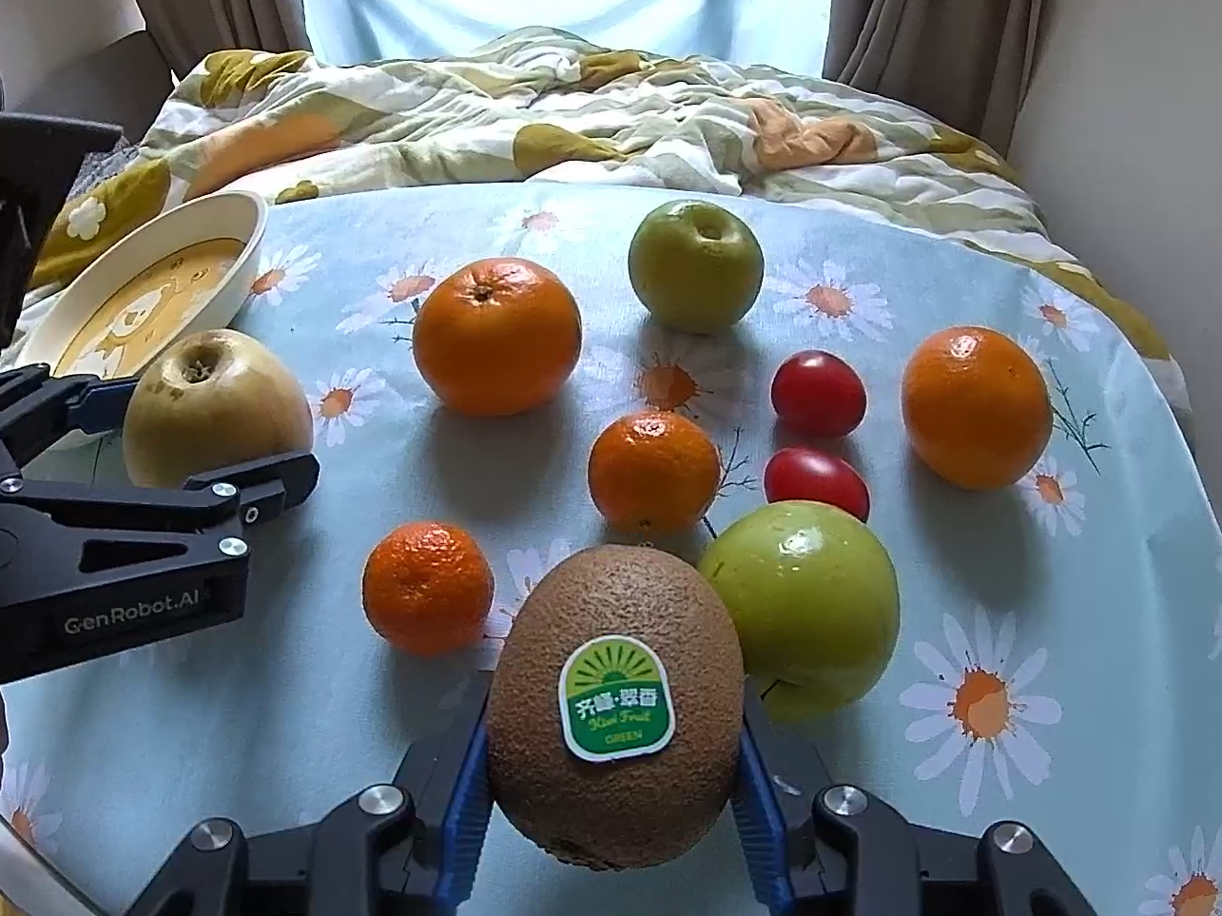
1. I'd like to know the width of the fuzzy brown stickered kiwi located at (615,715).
44 millimeters
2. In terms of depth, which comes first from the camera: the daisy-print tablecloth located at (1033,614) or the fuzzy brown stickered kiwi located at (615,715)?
the fuzzy brown stickered kiwi
